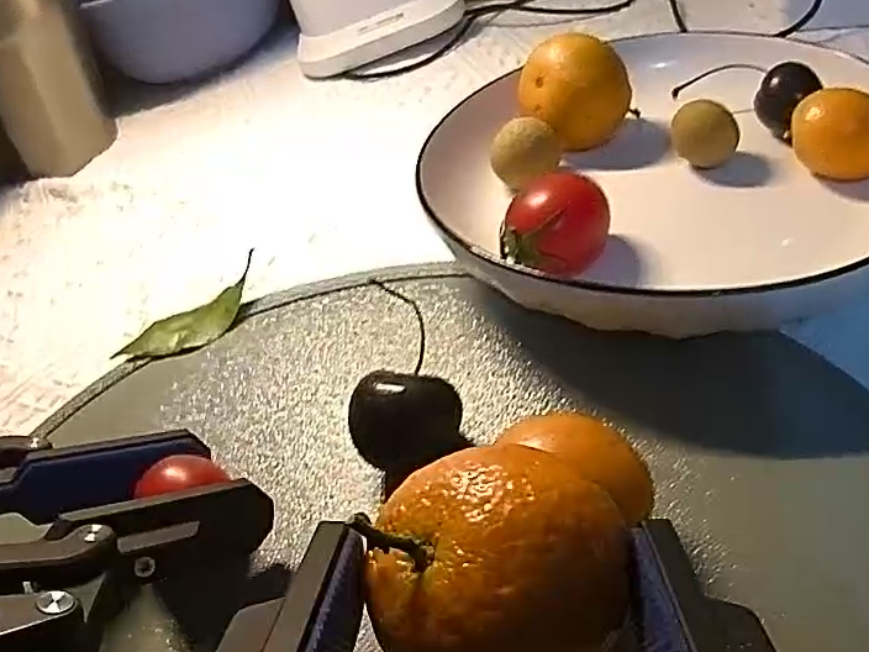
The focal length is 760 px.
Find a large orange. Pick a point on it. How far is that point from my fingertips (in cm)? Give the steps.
Where the fingertips would meet: at (500, 549), depth ≈ 12.9 cm
Large orange: at (498, 583), depth ≈ 10.4 cm
Forward = object depth − fingertip depth = 10.4 − 12.9 = -2.5 cm
Right of the fingertips ≈ -0.1 cm
Down from the fingertips ≈ -0.2 cm
Straight-line distance = √(forward² + right² + down²) = √((-2.5)² + (-0.1)² + (-0.2)²) = 2.5 cm
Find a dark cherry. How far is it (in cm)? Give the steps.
Location: (405, 415)
Edges: (356, 448), (455, 387)
Size in pixels = √((455 − 356)² + (448 − 387)²) = 116 px
Real size ≈ 2.9 cm
Distance from the camera = focal length × real size / size in pixels = 760 × 2.9 / 116 = 19.0 cm
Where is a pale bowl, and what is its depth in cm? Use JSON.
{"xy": [189, 1], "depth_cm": 39.5}
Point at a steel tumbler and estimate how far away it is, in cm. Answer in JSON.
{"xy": [16, 51], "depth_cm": 33.7}
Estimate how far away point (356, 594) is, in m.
0.111
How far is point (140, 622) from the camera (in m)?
0.174
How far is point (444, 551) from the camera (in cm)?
10.7
